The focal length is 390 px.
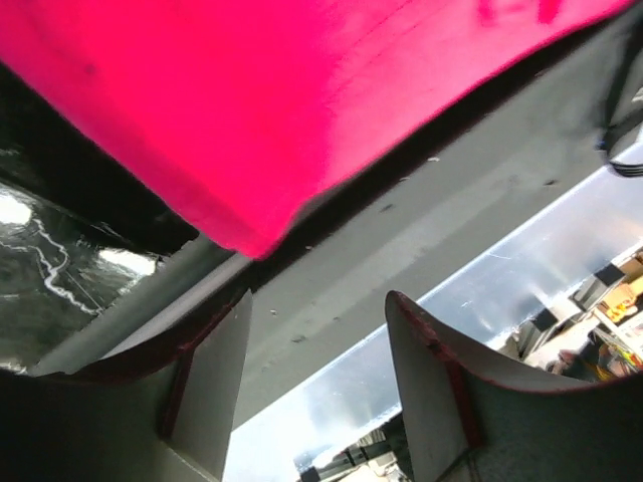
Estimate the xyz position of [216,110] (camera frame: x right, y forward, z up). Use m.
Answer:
(-0.023, 0.084, 0.029)

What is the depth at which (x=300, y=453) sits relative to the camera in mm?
477

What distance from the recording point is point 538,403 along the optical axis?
0.047 metres

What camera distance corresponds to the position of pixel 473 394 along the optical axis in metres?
0.066

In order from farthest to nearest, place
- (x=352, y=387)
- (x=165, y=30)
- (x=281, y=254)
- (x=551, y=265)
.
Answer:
(x=551, y=265) → (x=352, y=387) → (x=281, y=254) → (x=165, y=30)

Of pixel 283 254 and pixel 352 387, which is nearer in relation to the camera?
pixel 283 254

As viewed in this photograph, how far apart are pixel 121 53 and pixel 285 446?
41.2 centimetres

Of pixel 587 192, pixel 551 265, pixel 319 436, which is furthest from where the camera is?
pixel 319 436

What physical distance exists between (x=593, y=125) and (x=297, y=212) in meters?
0.158

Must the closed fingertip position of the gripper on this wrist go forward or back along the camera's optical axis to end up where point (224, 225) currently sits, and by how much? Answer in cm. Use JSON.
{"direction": "back", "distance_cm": 4.0}

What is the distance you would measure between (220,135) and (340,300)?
125 mm

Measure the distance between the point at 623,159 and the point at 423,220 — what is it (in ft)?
0.418

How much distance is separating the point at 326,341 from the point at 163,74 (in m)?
0.183

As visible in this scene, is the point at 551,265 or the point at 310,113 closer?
the point at 310,113

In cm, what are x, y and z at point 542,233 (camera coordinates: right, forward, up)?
(15.6, 27.7, 0.8)

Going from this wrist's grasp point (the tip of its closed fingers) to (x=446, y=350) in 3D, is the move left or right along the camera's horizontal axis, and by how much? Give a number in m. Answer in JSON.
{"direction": "right", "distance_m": 0.029}

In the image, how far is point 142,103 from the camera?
75 mm

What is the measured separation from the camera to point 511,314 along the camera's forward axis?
457 millimetres

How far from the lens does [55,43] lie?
6.2 cm

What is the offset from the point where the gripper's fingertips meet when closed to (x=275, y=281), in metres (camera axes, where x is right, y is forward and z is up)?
(-0.017, 0.008, 0.004)

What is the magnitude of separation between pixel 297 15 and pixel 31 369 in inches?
5.25

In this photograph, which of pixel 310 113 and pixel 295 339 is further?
pixel 295 339

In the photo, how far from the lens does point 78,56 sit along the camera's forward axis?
0.213ft

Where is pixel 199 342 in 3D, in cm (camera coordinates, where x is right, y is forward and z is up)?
(-2.8, 8.8, -2.2)

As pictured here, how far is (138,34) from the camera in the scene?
67mm

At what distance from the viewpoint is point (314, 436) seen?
0.440m

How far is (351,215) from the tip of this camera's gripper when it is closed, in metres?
0.033
